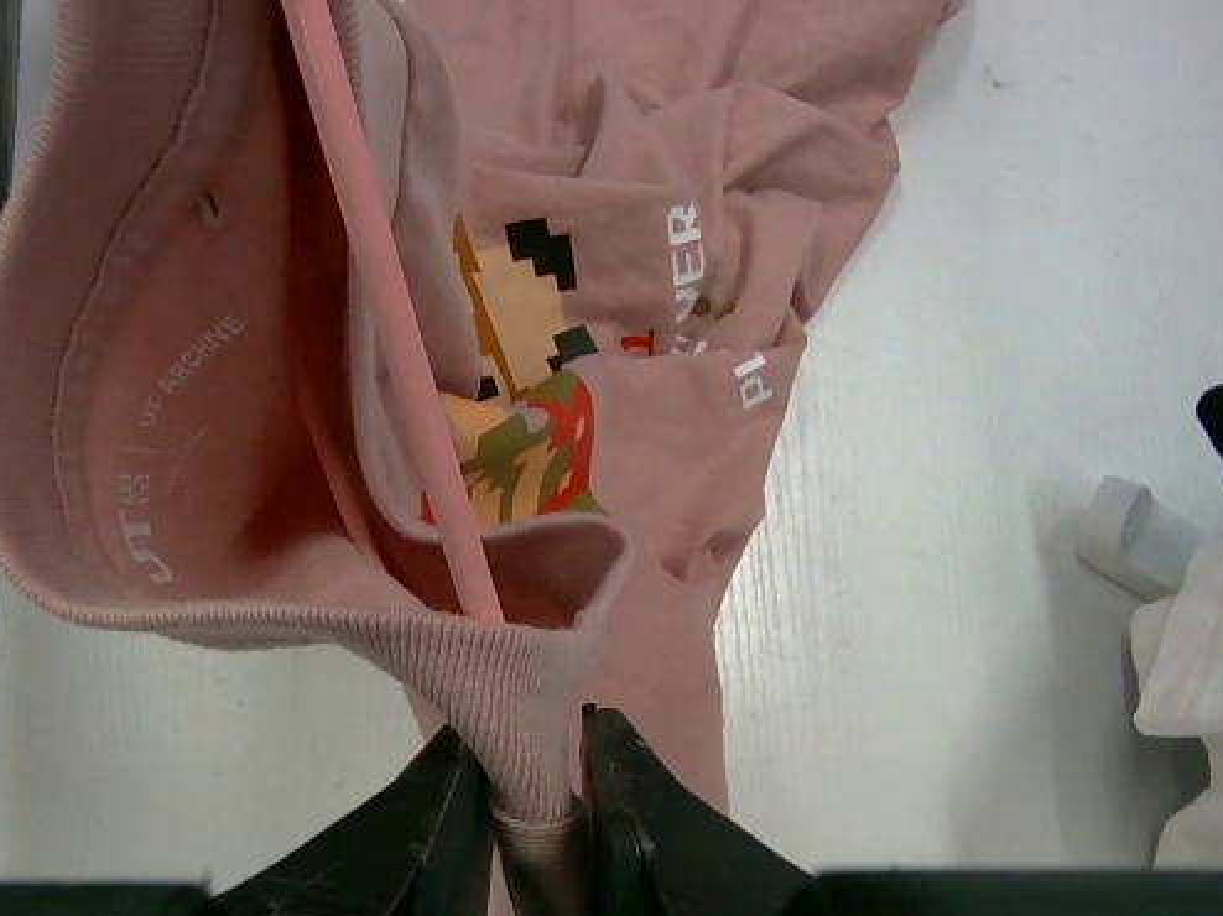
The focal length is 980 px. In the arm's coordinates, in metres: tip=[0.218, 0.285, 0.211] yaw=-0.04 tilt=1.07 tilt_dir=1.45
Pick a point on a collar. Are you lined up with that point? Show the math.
Collar: at (496, 682)
Where the gripper would land, going straight down: (536, 726)
Gap right in the image ≈ -0.009 m
Gap up in the image ≈ 0.003 m
Image right, in the arm's axes = (cos(yaw), sin(yaw)) = (cos(-0.04), sin(-0.04)) = (0.999, -0.040)
Image up, in the arm's axes = (-sin(yaw), cos(yaw)) = (0.040, 0.999)
Move = gap right × image right + gap up × image up = -0.009 × (0.999, -0.040) + 0.003 × (0.040, 0.999) = (-0.009, 0.003) m
New position = tip + move = (0.218, 0.285) + (-0.009, 0.003) = (0.209, 0.288) m
Length of the move = √((-0.009)² + 0.003²) = 0.009 m
Lined up (within 0.02 m)? 0.009 < 0.02, so yes
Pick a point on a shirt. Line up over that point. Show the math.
Shirt: at (674, 372)
Where the gripper would land, going straight down: (536, 726)
Gap right in the image ≈ 0.071 m
Gap up in the image ≈ 0.138 m
Image right, in the arm's axes = (cos(yaw), sin(yaw)) = (cos(-0.04), sin(-0.04)) = (0.999, -0.040)
Image up, in the arm's axes = (-sin(yaw), cos(yaw)) = (0.040, 0.999)
Move = gap right × image right + gap up × image up = 0.071 × (0.999, -0.040) + 0.138 × (0.040, 0.999) = (0.076, 0.135) m
New position = tip + move = (0.218, 0.285) + (0.076, 0.135) = (0.294, 0.420) m
Length of the move = √(0.076² + 0.135²) = 0.155 m
Lined up before the move (within 0.02 m)? 0.155 ≥ 0.02, so no
